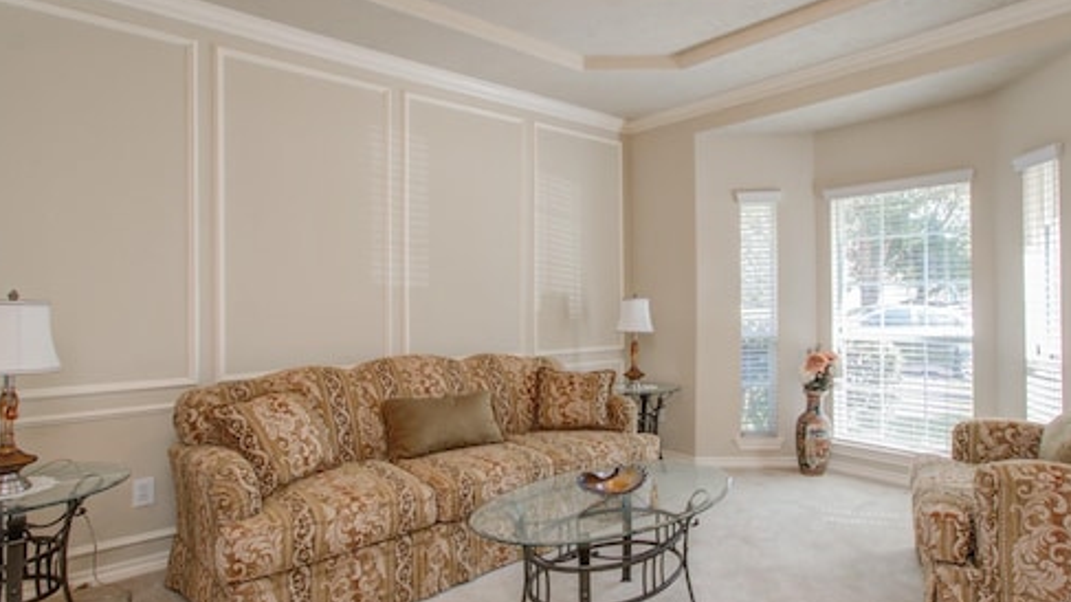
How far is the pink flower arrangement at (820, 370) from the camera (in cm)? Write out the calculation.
Opposite edges: (820, 347), (820, 393)
True size ≈ 33.5 cm
Apparent size = 393 - 347 = 46 px
Focal length ≈ 660 px
Distance from the camera = focal length × true size / apparent size = 660 × 33.5 / 46 = 480.7 cm
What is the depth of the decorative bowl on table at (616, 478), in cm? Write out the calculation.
Opposite edges: (580, 485), (646, 476)
True size ≈ 28.6 cm
Apparent size = √((646 - 580)² + (485 - 476)²) = 67 px
Distance from the camera = focal length × true size / apparent size = 660 × 28.6 / 67 = 281.7 cm
